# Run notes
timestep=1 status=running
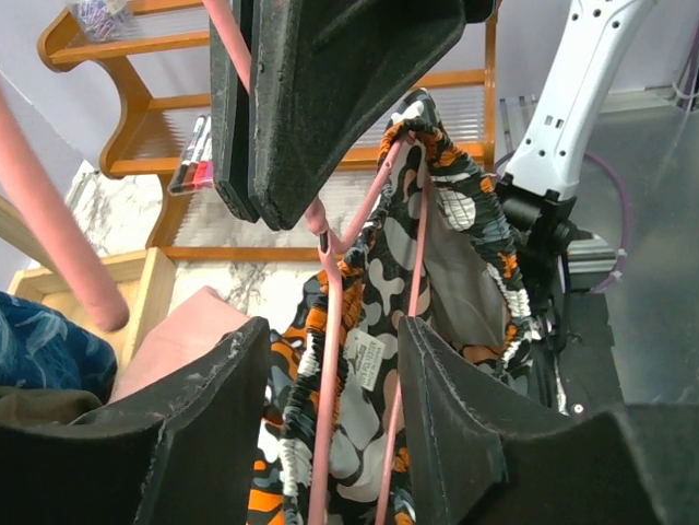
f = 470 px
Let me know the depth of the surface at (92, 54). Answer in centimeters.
52 cm
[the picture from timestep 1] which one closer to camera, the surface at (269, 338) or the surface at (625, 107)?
the surface at (269, 338)
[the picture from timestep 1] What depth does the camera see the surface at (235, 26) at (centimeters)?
9 cm
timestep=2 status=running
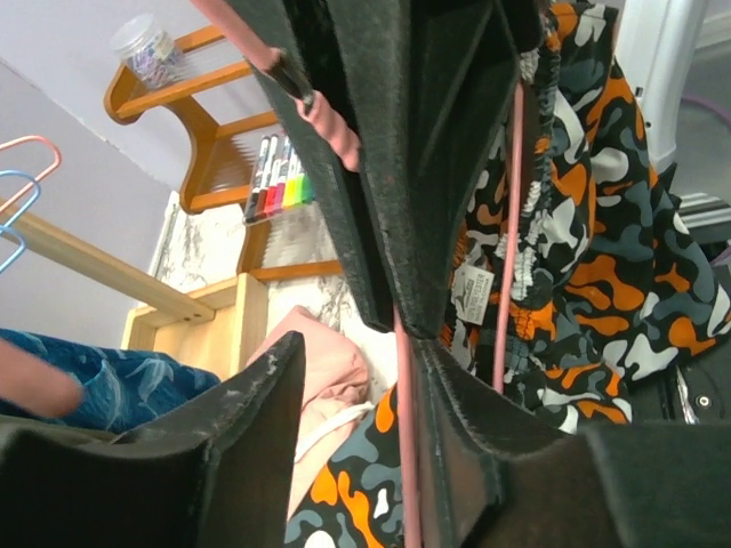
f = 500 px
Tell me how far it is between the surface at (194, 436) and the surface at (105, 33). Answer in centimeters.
80 cm
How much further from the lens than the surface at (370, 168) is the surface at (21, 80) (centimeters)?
67 cm
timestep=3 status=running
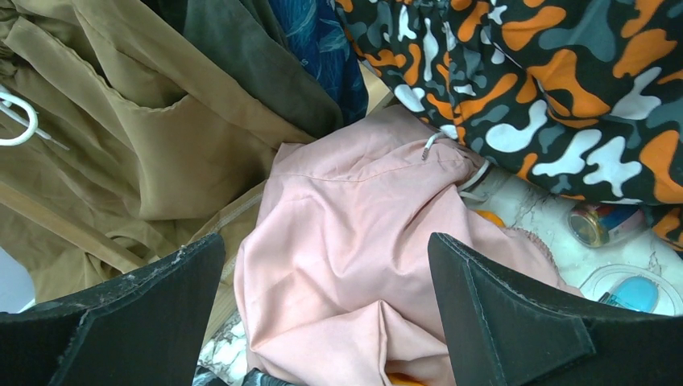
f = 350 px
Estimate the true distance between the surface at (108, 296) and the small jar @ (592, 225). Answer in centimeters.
38 cm
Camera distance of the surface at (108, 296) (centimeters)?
8 cm
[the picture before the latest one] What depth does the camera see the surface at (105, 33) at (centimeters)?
70 cm
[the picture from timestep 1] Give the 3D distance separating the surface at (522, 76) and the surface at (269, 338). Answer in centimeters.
71 cm
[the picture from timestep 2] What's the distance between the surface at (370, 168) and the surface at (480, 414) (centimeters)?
5 cm
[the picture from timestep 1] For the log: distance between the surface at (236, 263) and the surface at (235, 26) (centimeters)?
62 cm
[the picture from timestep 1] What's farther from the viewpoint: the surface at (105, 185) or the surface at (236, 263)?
the surface at (105, 185)
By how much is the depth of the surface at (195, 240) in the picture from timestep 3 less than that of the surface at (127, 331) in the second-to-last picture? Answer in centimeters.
37 cm
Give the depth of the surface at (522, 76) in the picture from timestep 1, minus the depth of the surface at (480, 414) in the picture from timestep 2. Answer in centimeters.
63 cm
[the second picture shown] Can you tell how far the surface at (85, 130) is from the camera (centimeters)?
86 cm
